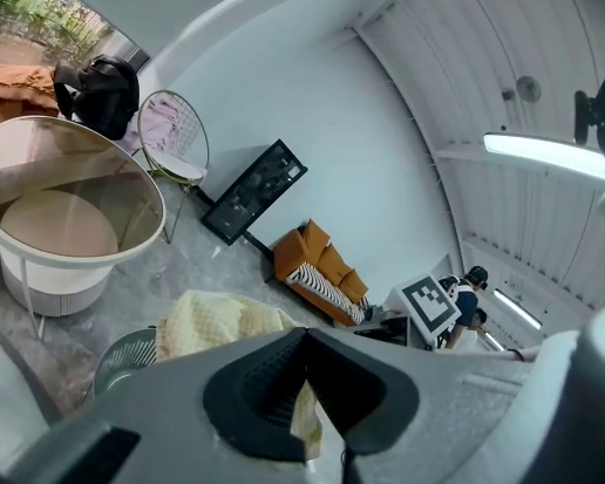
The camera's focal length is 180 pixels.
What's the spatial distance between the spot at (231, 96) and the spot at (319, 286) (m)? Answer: 2.236 m.
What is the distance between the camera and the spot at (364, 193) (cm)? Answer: 222.2 cm.
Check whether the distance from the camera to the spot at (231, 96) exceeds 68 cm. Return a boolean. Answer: True
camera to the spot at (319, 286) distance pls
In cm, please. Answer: 185.6 cm.
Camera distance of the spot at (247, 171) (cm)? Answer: 148.6 cm.
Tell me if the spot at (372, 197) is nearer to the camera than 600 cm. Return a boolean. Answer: True
